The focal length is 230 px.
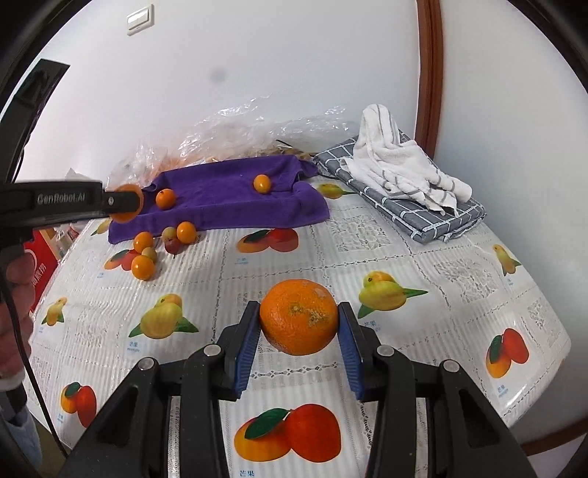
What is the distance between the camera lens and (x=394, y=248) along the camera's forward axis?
11.15 inches

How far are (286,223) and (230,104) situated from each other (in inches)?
16.09

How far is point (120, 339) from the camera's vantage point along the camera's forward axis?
0.183 metres

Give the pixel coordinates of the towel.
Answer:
[235, 202]

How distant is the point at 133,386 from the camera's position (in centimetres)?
5.0

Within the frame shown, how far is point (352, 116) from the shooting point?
0.462 metres

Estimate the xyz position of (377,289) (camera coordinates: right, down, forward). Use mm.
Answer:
(86, 43, 235)

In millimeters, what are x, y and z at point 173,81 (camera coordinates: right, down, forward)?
(-333, -448, 406)

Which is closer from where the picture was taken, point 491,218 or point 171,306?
point 171,306

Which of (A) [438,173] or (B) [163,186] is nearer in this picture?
(A) [438,173]

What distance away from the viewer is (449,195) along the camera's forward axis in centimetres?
31.1

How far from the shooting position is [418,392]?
63 mm

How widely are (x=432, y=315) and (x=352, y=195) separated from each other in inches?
10.25

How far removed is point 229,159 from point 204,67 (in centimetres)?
28.6

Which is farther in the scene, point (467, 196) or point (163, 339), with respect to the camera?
point (467, 196)

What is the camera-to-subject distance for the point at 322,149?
520mm

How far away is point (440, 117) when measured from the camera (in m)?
0.482

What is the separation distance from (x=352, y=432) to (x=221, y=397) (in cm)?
13.0
